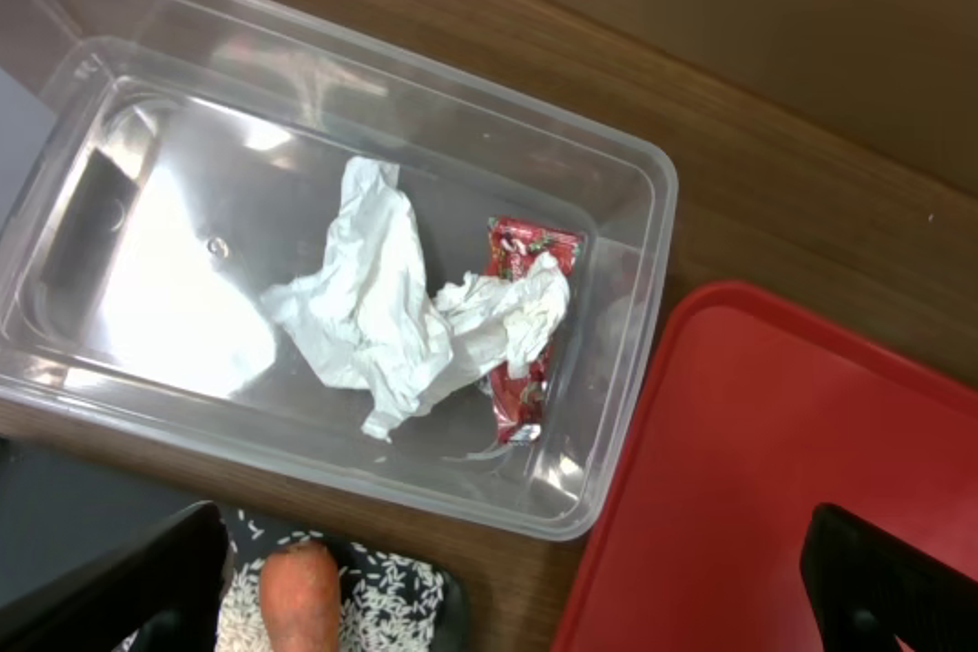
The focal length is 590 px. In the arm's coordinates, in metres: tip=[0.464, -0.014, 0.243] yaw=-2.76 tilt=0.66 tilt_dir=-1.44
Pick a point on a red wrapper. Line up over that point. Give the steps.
Red wrapper: pixel (522, 240)
Going straight down, the gripper lands at: (436, 460)
Offset right in the image ≈ 0.044 m
Offset up in the image ≈ 0.127 m
Image right, in the arm's axes = (cos(yaw), sin(yaw)) = (cos(-2.76), sin(-2.76)) = (-0.928, -0.372)
Image up, in the arm's axes = (-sin(yaw), cos(yaw)) = (0.372, -0.928)
Move = offset right × image right + offset up × image up = 0.044 × (-0.928, -0.372) + 0.127 × (0.372, -0.928) = (0.006, -0.134) m
Target = tip + move = (0.464, -0.014) + (0.006, -0.134) = (0.470, -0.148) m
Distance to move = √(0.006² + (-0.134)²) = 0.134 m
Lined up before moving (within 0.02 m)? 0.134 ≥ 0.02, so no
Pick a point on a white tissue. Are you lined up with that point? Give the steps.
White tissue: pixel (396, 344)
Going straight down, the gripper lands at: (436, 460)
Offset right in the image ≈ -0.024 m
Offset up in the image ≈ 0.060 m
Image right, in the arm's axes = (cos(yaw), sin(yaw)) = (cos(-2.76), sin(-2.76)) = (-0.928, -0.372)
Image up, in the arm's axes = (-sin(yaw), cos(yaw)) = (0.372, -0.928)
Move = offset right × image right + offset up × image up = -0.024 × (-0.928, -0.372) + 0.060 × (0.372, -0.928) = (0.045, -0.047) m
Target = tip + move = (0.464, -0.014) + (0.045, -0.047) = (0.509, -0.061) m
Distance to move = √(0.045² + (-0.047)²) = 0.065 m
Lined up (within 0.02 m)? 0.065 ≥ 0.02, so no
